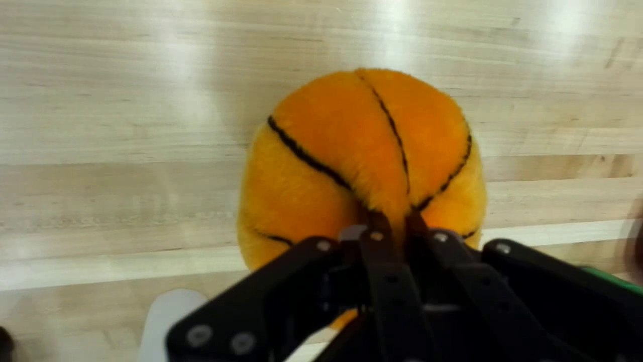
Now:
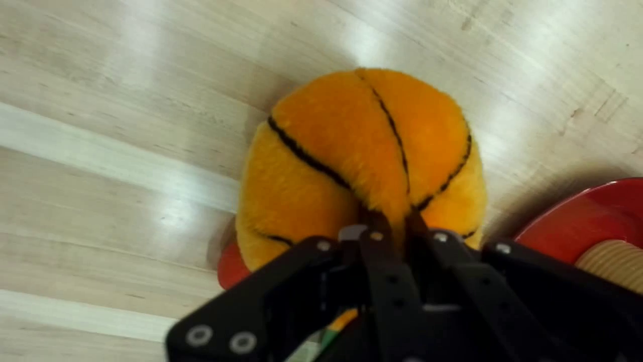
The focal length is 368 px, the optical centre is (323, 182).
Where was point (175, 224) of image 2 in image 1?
hidden
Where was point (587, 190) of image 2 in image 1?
out of view
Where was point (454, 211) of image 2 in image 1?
moved
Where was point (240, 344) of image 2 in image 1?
on the gripper
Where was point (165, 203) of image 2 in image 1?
hidden
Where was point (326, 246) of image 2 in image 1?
on the gripper
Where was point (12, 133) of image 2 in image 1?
hidden
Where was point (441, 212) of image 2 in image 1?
moved
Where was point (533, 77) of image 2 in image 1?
out of view
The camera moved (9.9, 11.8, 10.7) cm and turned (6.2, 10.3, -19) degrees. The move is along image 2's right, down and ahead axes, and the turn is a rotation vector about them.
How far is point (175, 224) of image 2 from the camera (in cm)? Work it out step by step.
In image 1: hidden, so can't triangulate
Depth ≈ 26.2 cm
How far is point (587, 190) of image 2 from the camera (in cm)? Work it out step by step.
In image 1: out of view, so can't triangulate
Depth ≈ 32.3 cm
